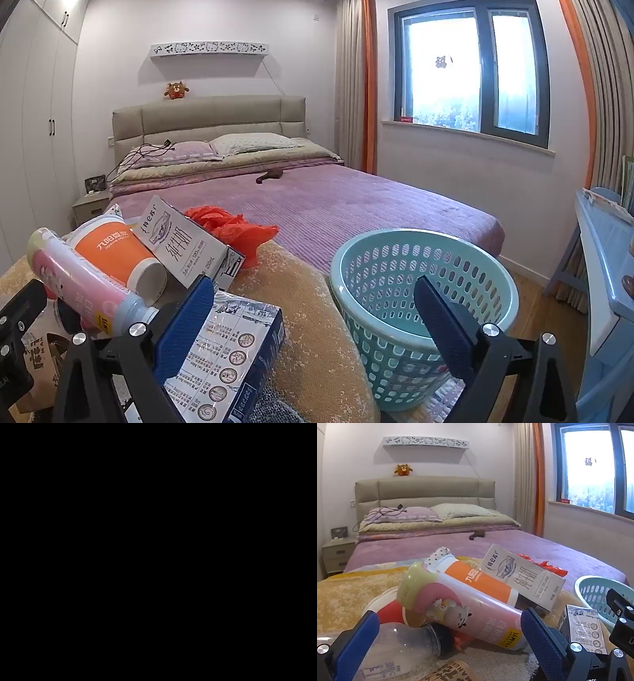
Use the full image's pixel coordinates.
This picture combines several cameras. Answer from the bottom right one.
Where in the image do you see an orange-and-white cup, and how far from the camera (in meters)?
(479,579), 0.227 meters

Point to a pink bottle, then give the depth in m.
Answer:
[465, 613], 0.154 m

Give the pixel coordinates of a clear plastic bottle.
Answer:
[399,644]

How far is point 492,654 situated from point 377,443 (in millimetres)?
2459

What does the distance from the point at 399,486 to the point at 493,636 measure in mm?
2100

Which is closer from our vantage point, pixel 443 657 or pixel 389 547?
pixel 443 657

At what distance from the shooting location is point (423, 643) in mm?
151

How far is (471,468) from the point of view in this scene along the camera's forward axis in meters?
2.389

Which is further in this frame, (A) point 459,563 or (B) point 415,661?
(A) point 459,563

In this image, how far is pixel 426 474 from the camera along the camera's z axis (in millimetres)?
2121

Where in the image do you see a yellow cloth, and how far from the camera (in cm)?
(317, 602), 20.0 cm

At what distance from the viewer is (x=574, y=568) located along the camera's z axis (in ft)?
3.166

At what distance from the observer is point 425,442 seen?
6.217 feet

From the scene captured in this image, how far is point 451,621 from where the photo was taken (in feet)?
0.505

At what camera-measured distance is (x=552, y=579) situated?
240 millimetres

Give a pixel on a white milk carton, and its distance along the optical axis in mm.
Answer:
(525, 576), 255 mm

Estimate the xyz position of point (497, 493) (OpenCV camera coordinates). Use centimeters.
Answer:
(37.0, -93.2, 267.6)

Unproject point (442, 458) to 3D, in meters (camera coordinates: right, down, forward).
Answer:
(-0.413, -1.302, 2.145)

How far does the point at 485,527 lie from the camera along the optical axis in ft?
6.036

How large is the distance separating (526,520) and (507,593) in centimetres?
251.3

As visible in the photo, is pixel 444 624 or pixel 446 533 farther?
pixel 446 533

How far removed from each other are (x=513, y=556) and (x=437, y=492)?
6.676 ft
